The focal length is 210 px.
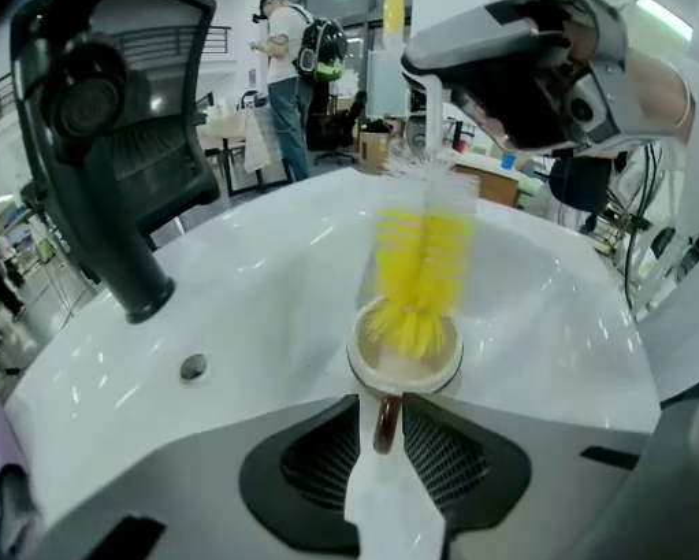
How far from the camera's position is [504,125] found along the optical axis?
0.108 metres

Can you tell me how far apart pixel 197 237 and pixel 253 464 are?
197mm

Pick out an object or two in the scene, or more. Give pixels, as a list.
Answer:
- cup (405,381)
- brush (419,259)

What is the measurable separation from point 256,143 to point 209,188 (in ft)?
3.704

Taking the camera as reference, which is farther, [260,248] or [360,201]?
[360,201]

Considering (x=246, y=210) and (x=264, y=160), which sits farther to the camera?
(x=264, y=160)

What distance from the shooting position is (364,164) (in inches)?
117.74

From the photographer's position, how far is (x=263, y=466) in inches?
1.89

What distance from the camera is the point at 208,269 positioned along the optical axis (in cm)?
15.2

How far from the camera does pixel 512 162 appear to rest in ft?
2.312

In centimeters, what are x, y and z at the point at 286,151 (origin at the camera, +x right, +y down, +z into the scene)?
(-55.7, -110.0, 163.5)

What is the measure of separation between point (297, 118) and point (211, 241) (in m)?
1.841

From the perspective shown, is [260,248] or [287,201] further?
[287,201]

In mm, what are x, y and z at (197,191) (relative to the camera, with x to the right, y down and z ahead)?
(-455, -267, 540)

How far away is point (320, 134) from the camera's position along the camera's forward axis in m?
2.946

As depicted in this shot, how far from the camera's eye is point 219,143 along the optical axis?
1.552m

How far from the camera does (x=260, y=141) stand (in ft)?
4.579

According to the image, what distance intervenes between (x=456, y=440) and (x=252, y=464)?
71 millimetres
